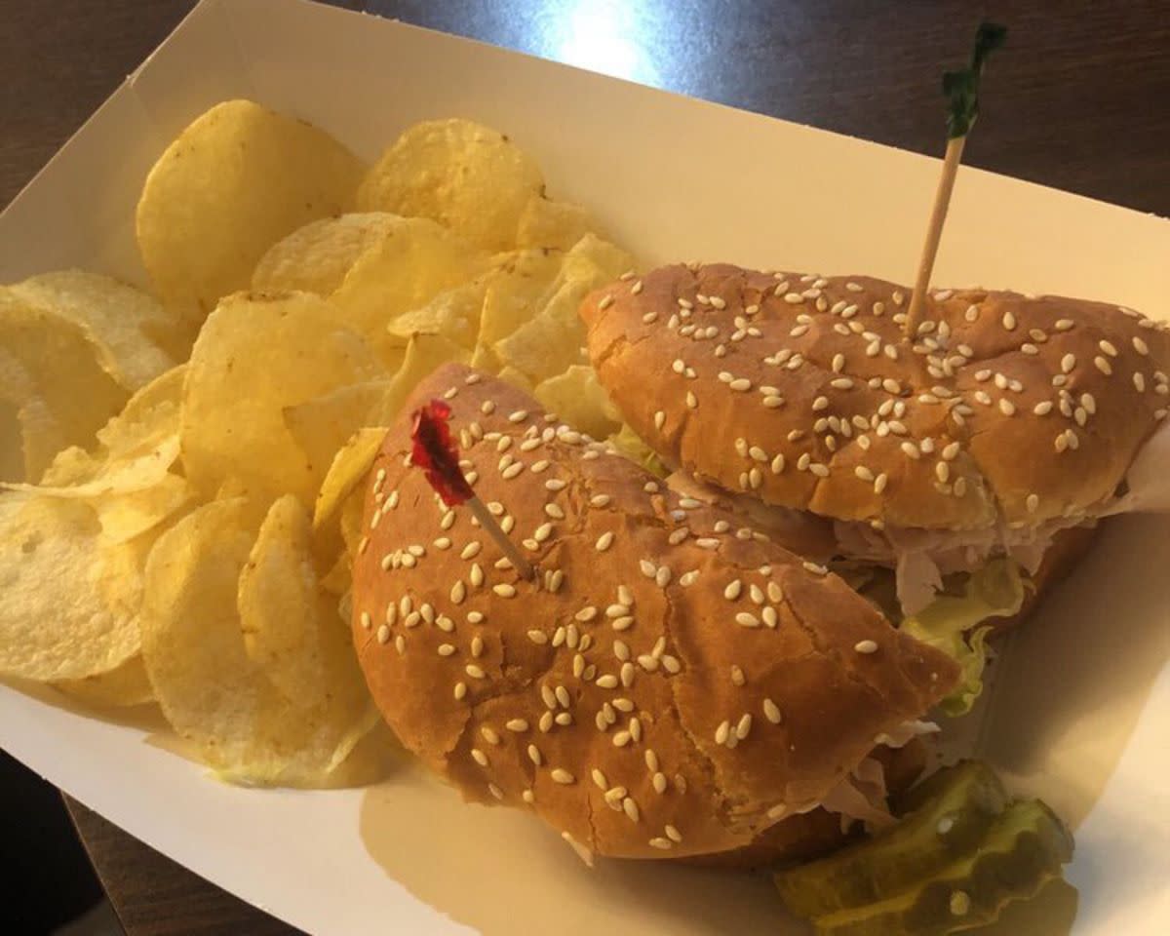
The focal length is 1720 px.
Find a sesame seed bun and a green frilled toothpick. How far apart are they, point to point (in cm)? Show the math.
Sesame seed bun: at (615, 642), depth ~ 33.7 cm
Green frilled toothpick: at (955, 141), depth ~ 33.3 cm
Difference in the image plane ~ 11.7 cm
Depth difference = 33.7 - 33.3 = 0.4 cm
Total distance = sqrt(difference in the image plane**2 + depth difference**2) = sqrt(11.7**2 + 0.4**2) = 11.7 cm
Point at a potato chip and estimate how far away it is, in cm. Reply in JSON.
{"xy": [226, 665], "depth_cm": 39.0}
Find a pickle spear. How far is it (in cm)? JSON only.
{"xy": [902, 844], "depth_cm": 33.5}
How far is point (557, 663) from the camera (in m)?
0.340
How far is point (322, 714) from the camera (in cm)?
38.3
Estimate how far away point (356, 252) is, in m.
0.454
